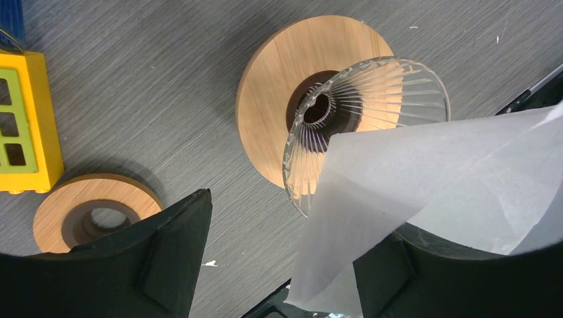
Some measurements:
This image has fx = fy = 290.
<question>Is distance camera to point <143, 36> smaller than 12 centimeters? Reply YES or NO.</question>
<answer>NO</answer>
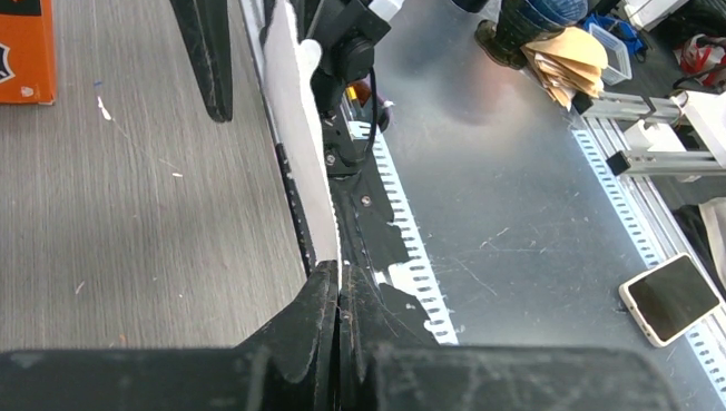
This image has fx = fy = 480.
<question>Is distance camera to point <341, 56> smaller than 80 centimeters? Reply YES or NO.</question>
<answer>YES</answer>
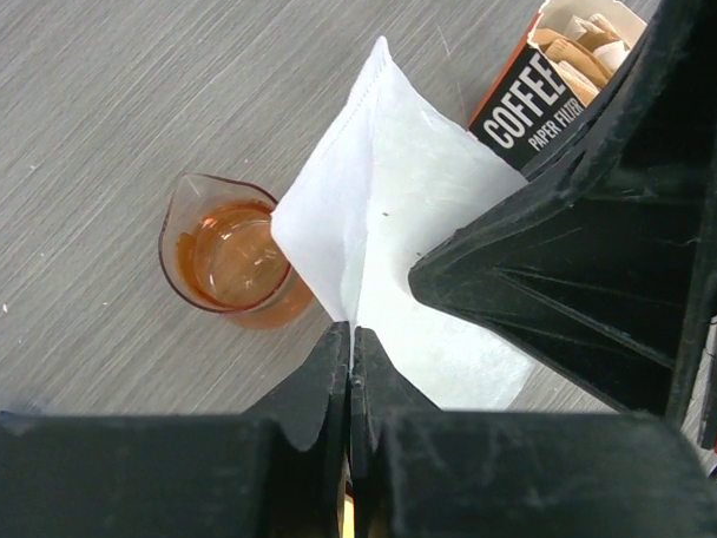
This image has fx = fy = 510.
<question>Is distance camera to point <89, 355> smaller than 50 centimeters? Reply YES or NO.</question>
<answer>YES</answer>
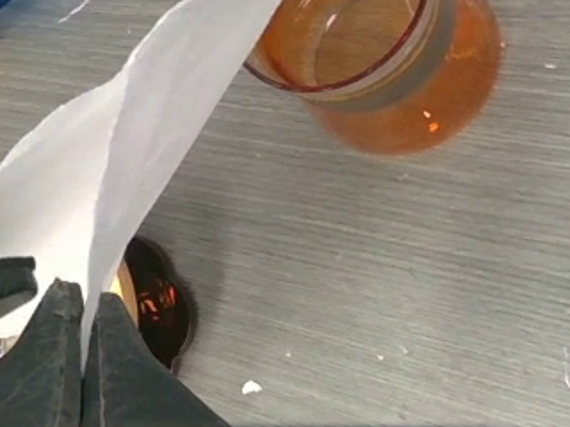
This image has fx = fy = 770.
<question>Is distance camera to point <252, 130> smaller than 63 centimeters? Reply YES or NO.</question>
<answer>YES</answer>
